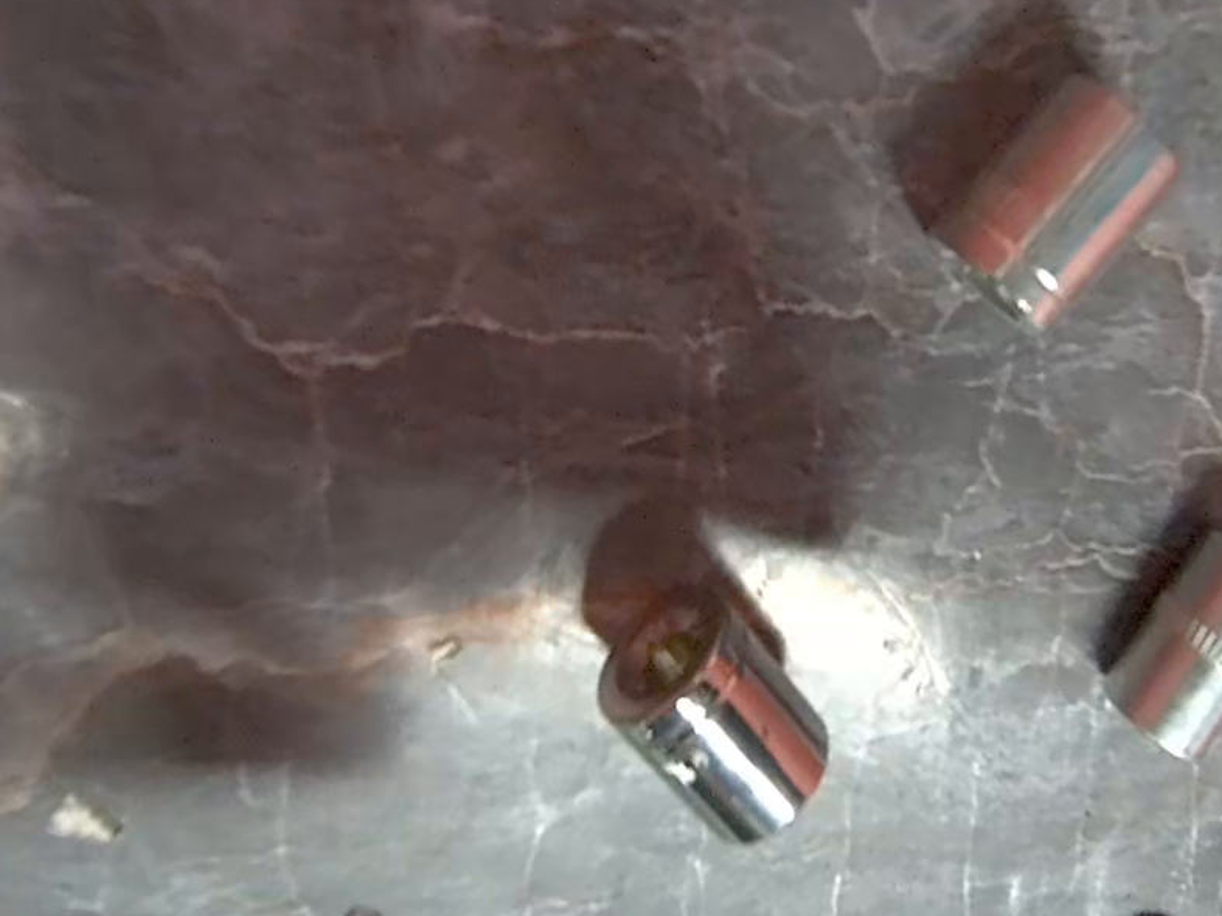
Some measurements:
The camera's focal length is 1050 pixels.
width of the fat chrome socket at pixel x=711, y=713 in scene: 15 millimetres
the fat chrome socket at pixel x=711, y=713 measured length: 24 millimetres
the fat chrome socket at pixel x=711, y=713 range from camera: 103 millimetres
